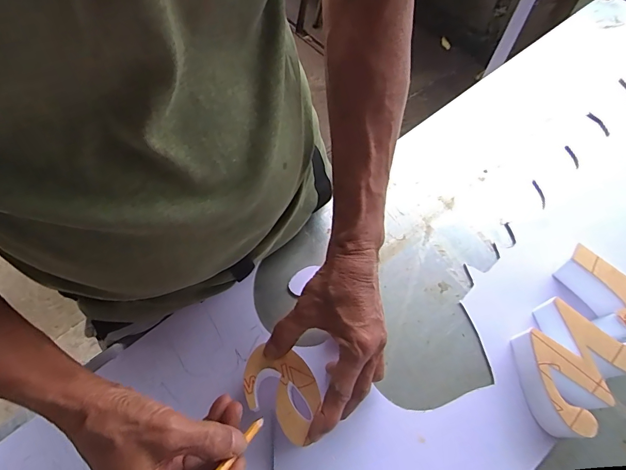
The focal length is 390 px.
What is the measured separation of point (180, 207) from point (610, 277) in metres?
0.434

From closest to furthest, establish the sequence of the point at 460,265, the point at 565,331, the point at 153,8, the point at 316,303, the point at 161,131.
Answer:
the point at 153,8
the point at 161,131
the point at 316,303
the point at 565,331
the point at 460,265

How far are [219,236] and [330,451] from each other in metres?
0.248

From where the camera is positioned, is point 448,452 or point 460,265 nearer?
point 448,452

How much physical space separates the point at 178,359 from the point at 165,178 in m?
0.246

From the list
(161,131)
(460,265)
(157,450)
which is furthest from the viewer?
(460,265)

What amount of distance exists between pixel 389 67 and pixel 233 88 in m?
0.136

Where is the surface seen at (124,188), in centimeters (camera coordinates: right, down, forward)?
(-11.2, -2.8, 22.3)

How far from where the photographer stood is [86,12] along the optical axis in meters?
0.154

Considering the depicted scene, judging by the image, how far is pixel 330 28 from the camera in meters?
0.321

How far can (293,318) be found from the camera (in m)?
0.351

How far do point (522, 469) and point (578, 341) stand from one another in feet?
0.434

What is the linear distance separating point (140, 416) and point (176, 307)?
14.0 centimetres

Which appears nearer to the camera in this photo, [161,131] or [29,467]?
[161,131]

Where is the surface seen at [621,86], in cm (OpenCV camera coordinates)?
(47.0, -22.7, 61.8)

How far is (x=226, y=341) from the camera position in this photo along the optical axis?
417 millimetres

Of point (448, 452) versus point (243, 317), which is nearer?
point (448, 452)

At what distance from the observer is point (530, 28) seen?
136.6 cm

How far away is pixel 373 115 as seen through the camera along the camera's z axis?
319mm

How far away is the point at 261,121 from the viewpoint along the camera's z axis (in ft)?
0.841

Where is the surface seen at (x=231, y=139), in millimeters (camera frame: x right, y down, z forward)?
(-53, -62, 246)

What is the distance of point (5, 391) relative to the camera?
0.816 feet

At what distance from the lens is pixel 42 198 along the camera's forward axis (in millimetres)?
208
